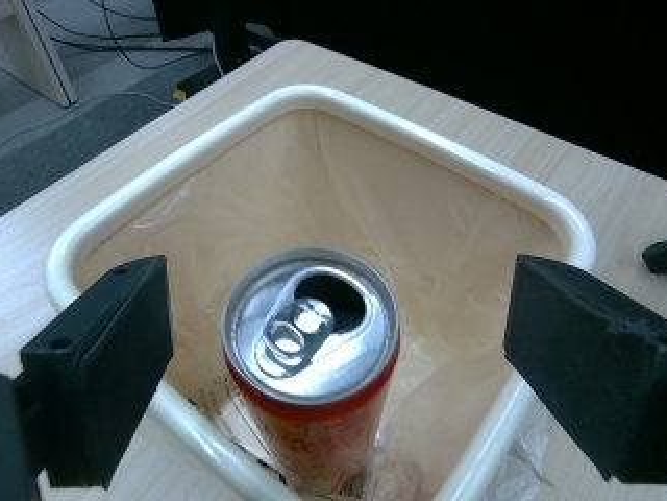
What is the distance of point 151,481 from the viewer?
244 mm

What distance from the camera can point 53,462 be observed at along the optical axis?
0.210 ft

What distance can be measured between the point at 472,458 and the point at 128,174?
0.375 m

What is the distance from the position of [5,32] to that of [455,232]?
5.850 feet

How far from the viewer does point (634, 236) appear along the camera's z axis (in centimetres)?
37.4

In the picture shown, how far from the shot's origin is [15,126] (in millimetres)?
1442

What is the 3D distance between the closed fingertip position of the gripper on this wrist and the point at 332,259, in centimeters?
3.9

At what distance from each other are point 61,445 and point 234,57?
1.607 meters

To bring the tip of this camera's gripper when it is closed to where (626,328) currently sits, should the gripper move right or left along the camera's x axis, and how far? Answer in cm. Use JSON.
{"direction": "right", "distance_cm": 4.1}

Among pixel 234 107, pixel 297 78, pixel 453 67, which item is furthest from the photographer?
pixel 453 67

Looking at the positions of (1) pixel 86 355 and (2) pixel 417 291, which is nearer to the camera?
(1) pixel 86 355

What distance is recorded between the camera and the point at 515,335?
0.097m

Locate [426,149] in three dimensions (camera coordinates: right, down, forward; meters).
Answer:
(0.041, -0.045, 0.204)

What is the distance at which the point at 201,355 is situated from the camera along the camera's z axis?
0.262 m

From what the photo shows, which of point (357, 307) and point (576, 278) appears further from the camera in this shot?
point (357, 307)

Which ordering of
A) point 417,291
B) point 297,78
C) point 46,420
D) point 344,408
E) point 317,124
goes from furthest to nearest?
point 297,78
point 417,291
point 317,124
point 344,408
point 46,420

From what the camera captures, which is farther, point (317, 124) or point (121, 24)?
point (121, 24)

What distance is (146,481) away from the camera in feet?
0.798

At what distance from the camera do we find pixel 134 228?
0.179 metres

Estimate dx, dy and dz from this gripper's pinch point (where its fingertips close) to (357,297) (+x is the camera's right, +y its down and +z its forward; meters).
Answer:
(0.005, 0.007, 0.032)

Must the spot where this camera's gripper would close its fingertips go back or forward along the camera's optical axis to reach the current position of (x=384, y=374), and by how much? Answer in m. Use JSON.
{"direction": "forward", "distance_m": 0.018}

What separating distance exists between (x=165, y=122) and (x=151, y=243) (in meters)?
0.301

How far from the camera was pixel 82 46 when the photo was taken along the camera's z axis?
175.4cm

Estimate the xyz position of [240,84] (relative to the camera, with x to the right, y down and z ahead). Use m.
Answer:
(-0.102, -0.182, 0.491)

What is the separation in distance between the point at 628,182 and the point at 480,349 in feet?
0.866

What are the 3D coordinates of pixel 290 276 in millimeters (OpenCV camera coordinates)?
(-14, 9, 148)

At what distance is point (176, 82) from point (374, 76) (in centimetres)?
134.0
